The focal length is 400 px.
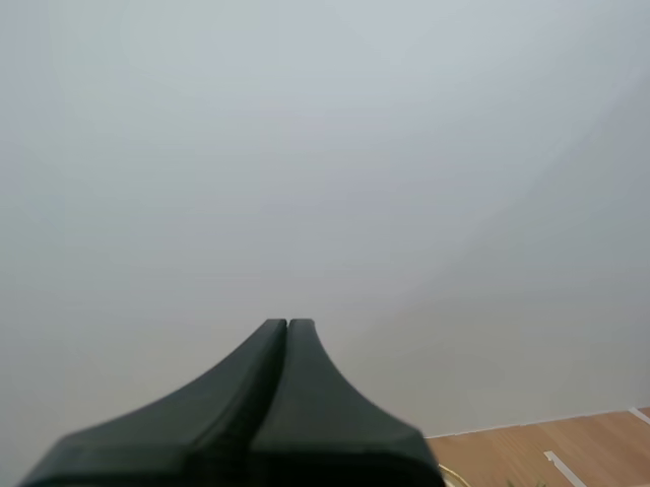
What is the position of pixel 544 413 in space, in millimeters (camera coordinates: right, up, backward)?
(299, -245, -546)

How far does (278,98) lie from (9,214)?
34.2cm

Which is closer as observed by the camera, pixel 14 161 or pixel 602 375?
pixel 14 161

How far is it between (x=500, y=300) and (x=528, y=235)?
0.093 meters

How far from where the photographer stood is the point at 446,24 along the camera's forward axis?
45.9 cm

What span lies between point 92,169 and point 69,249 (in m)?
0.100

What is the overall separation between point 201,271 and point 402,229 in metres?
0.256

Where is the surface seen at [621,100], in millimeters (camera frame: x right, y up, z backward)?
(367, 173, -495)

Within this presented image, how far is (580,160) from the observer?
1.661 feet

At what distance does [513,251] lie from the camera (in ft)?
1.693

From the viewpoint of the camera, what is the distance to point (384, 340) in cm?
51.8

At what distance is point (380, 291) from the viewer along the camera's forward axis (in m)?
0.510

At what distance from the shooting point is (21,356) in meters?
0.483

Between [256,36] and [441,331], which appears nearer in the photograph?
[256,36]

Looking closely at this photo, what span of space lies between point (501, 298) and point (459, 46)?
322mm

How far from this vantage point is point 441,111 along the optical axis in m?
0.484

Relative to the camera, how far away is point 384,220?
19.60 inches

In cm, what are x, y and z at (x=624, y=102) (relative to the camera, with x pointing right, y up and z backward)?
(37.2, 17.1, -49.6)

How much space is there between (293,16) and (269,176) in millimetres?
181

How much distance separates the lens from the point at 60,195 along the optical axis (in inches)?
18.01

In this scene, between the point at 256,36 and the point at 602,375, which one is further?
the point at 602,375
